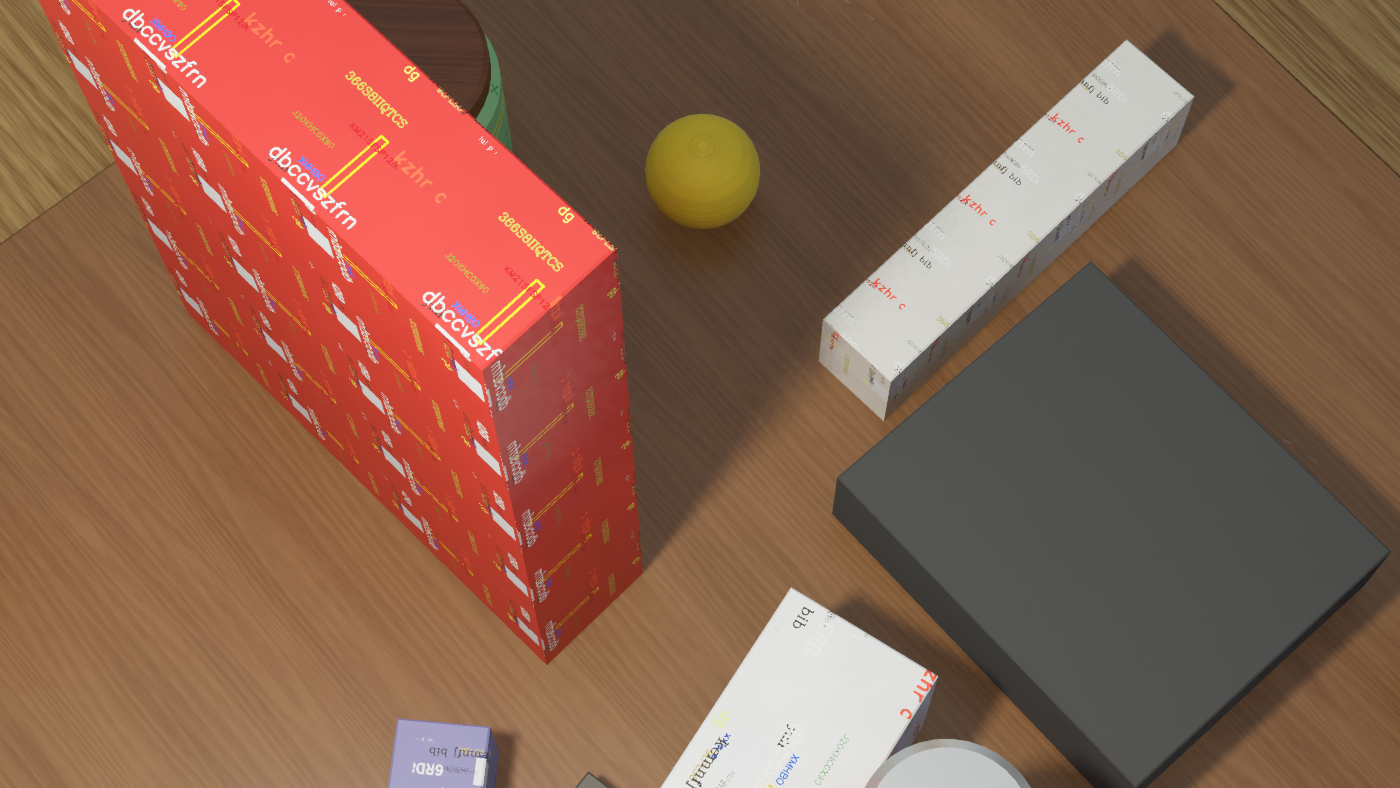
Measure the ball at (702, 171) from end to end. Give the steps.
Real size ~ 4.7 cm
Opposite edges: (702, 114), (702, 228)
Apparent size = 228 - 114 = 114 px
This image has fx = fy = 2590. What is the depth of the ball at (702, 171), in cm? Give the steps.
Depth = focal length * real size / apparent size = 2590 * 4.7 / 114 = 106.8 cm
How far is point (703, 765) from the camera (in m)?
0.950
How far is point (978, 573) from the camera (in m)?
1.009
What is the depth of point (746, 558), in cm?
106.0
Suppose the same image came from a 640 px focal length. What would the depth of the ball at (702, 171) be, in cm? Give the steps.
Depth = focal length * real size / apparent size = 640 * 4.7 / 114 = 26.4 cm
